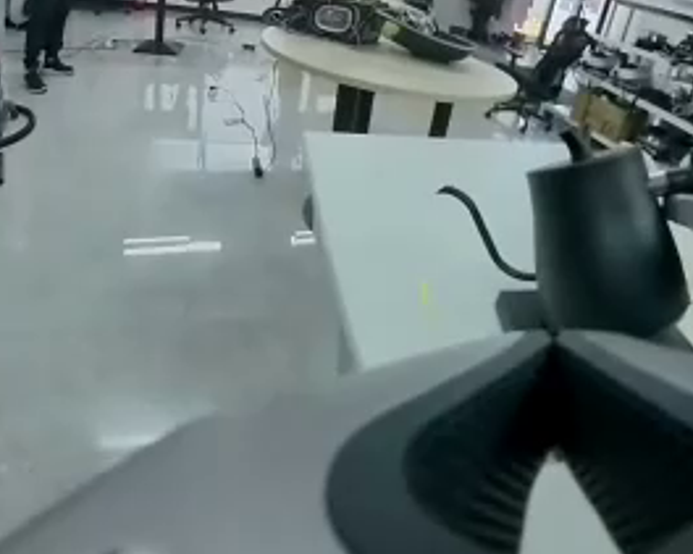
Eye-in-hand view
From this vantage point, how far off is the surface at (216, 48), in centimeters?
Roughly 372.4 centimeters
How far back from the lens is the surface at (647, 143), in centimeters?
Roughly 226.8 centimeters
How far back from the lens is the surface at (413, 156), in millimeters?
Roughly 655 millimeters
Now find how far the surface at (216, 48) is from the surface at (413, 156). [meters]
Roughly 3.900 meters
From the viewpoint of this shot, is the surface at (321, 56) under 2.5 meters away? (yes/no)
Yes
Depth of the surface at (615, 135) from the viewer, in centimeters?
Roughly 244.7 centimeters
